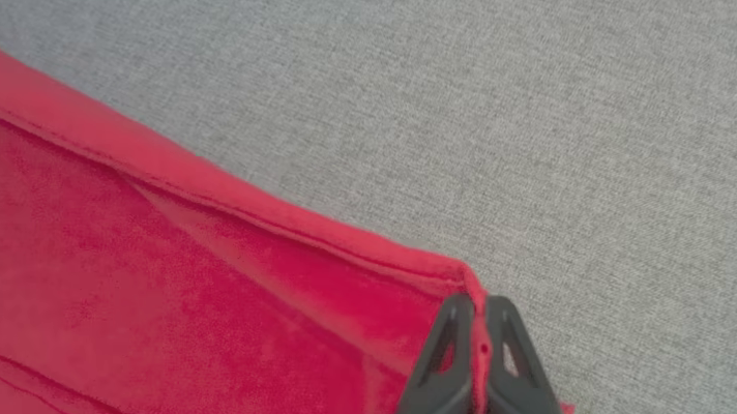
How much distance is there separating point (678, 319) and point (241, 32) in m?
0.22

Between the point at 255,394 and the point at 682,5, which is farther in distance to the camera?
the point at 682,5

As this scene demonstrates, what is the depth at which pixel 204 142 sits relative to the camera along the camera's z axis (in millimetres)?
226

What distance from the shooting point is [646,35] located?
0.21 meters

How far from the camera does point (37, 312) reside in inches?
8.33

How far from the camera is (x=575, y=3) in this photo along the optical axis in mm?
222

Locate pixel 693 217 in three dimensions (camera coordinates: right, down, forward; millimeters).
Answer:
(120, 3, 173)

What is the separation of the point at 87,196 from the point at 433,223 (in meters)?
0.14

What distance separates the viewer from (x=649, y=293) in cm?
16.5

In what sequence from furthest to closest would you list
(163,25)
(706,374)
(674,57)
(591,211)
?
1. (163,25)
2. (674,57)
3. (591,211)
4. (706,374)

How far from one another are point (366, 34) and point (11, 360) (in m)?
0.19

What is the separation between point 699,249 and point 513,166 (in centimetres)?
7.6

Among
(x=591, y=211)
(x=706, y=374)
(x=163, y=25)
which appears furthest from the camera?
(x=163, y=25)

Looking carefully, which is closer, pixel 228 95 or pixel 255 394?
pixel 255 394

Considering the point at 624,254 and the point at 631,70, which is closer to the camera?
the point at 624,254

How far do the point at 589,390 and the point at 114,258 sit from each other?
0.18 metres

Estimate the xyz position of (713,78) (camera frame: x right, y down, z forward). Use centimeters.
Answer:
(14.2, -5.5, 19.5)

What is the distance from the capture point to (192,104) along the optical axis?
9.23 inches

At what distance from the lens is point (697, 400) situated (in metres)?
0.15

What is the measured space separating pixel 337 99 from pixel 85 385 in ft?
0.47

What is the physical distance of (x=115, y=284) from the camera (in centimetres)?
20.9

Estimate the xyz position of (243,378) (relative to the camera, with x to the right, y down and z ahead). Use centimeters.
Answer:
(-4.4, 6.1, 18.5)

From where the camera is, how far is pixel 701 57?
0.20 m
